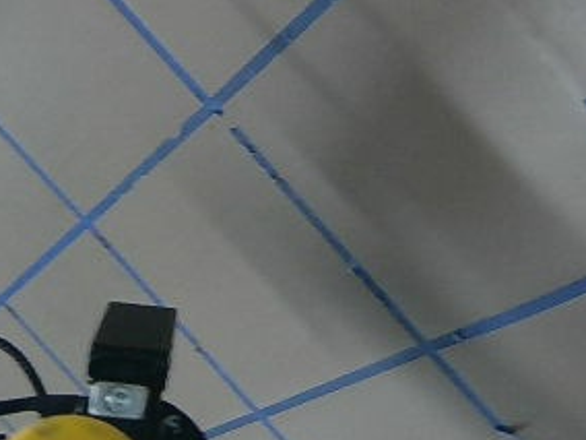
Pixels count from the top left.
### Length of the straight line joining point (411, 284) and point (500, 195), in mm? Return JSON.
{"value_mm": 118}

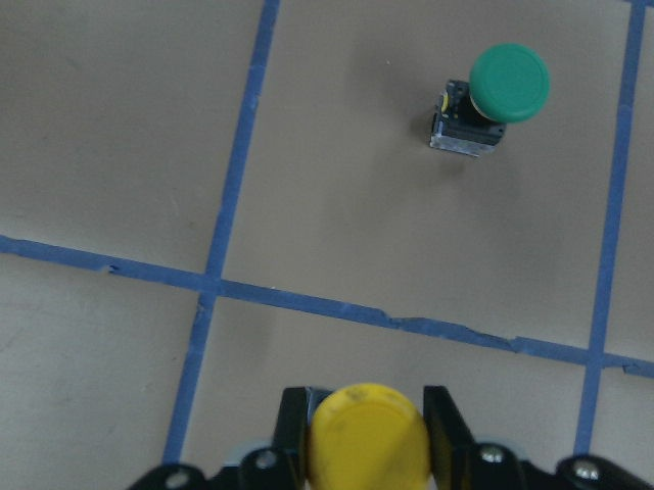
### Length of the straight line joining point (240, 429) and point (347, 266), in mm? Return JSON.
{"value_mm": 113}

